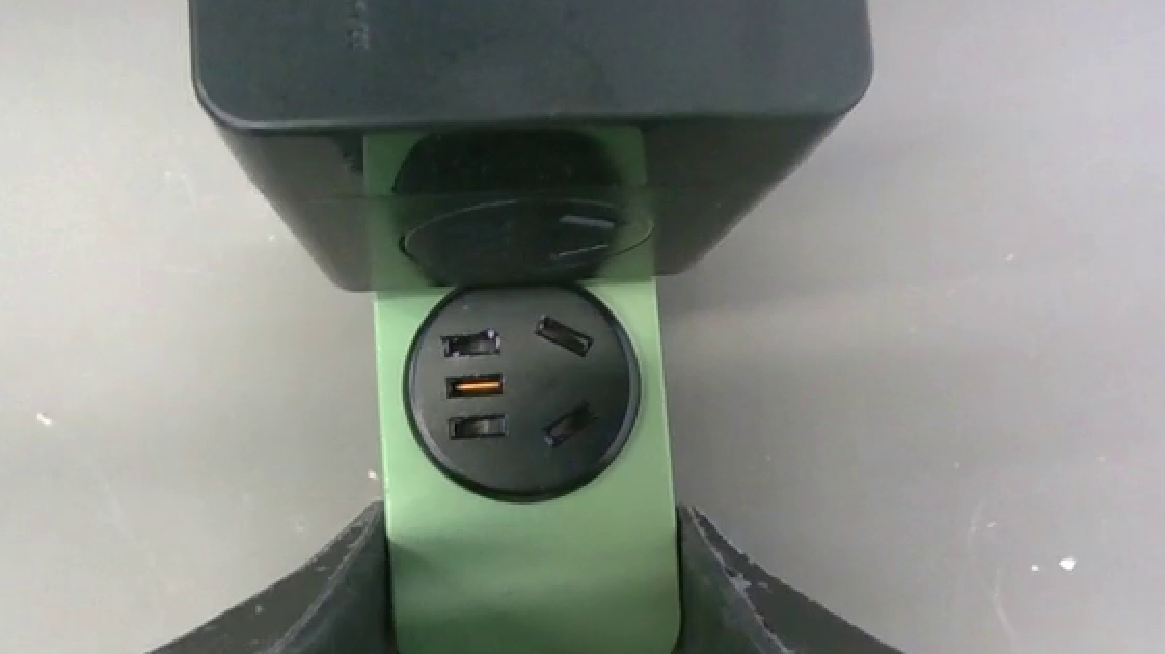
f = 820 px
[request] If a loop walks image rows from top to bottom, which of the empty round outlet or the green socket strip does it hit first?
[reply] the empty round outlet
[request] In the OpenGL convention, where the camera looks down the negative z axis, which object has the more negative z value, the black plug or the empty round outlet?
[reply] the empty round outlet
